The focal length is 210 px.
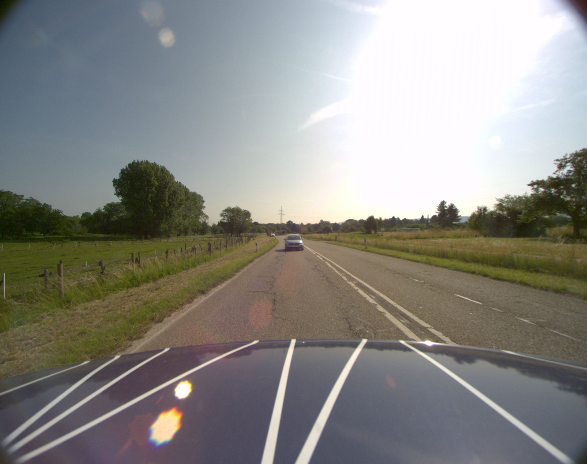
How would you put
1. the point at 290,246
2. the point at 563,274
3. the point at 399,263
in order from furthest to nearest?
the point at 290,246, the point at 399,263, the point at 563,274

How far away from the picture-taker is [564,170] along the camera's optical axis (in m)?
20.1

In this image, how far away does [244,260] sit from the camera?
13.6 m

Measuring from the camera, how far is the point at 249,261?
12067 millimetres

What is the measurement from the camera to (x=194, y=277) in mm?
8705

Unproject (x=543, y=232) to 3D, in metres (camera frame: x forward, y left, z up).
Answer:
(27.50, -32.77, -0.06)

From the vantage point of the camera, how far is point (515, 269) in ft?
25.7

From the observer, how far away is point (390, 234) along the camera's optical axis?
3308 centimetres

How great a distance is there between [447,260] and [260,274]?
9.71m

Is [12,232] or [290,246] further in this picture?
[12,232]

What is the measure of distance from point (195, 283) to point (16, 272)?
21781mm

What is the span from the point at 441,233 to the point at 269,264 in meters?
26.5

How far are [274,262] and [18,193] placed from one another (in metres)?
107

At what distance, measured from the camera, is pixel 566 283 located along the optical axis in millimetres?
6097

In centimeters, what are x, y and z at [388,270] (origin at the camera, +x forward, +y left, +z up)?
(906, -410, -166)

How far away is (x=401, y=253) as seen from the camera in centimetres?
1505

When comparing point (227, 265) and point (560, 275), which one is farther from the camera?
point (227, 265)

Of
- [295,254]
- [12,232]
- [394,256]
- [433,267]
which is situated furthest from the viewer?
[12,232]

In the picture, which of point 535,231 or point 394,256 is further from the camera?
point 535,231

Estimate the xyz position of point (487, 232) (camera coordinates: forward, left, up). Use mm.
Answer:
(27642, -25495, -89)

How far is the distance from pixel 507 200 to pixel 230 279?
38.5 metres

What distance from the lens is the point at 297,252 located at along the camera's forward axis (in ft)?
62.2

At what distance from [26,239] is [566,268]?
104 m
